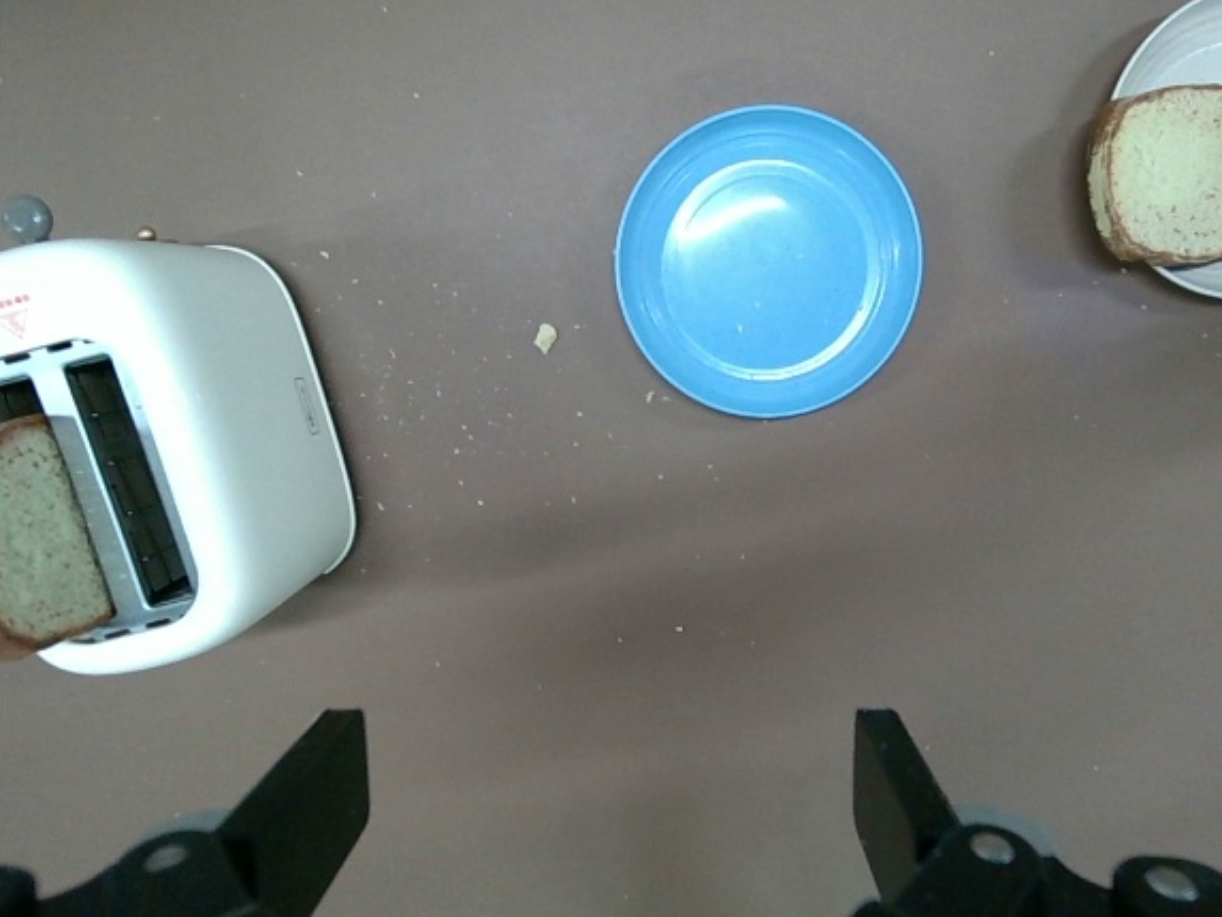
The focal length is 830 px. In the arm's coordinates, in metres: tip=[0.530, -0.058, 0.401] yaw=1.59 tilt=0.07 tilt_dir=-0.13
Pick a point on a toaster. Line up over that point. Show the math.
Toaster: pixel (163, 357)
Going straight down, the gripper lands at: (657, 408)
Offset right in the image ≈ -0.239 m
Offset up in the image ≈ 0.055 m
Image right, in the arm's axes = (cos(yaw), sin(yaw)) = (cos(1.59), sin(1.59)) = (-0.019, 1.000)
Image up, in the arm's axes = (-sin(yaw), cos(yaw)) = (-1.000, -0.019)
Move = offset right × image right + offset up × image up = -0.239 × (-0.019, 1.000) + 0.055 × (-1.000, -0.019) = (-0.050, -0.240) m
New position = tip + move = (0.530, -0.058) + (-0.050, -0.240) = (0.480, -0.298) m
Distance to move = √((-0.050)² + (-0.240)²) = 0.245 m
Already lined up (within 0.02 m)? 0.245 ≥ 0.02, so no
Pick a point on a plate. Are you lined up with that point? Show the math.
Plate: pixel (770, 254)
Going straight down, the gripper lands at: (657, 408)
Offset right in the image ≈ 0.077 m
Offset up in the image ≈ 0.103 m
Image right, in the arm's axes = (cos(yaw), sin(yaw)) = (cos(1.59), sin(1.59)) = (-0.019, 1.000)
Image up, in the arm's axes = (-sin(yaw), cos(yaw)) = (-1.000, -0.019)
Move = offset right × image right + offset up × image up = 0.077 × (-0.019, 1.000) + 0.103 × (-1.000, -0.019) = (-0.104, 0.075) m
New position = tip + move = (0.530, -0.058) + (-0.104, 0.075) = (0.426, 0.017) m
Distance to move = √((-0.104)² + 0.075²) = 0.128 m
Lined up (within 0.02 m)? 0.128 ≥ 0.02, so no
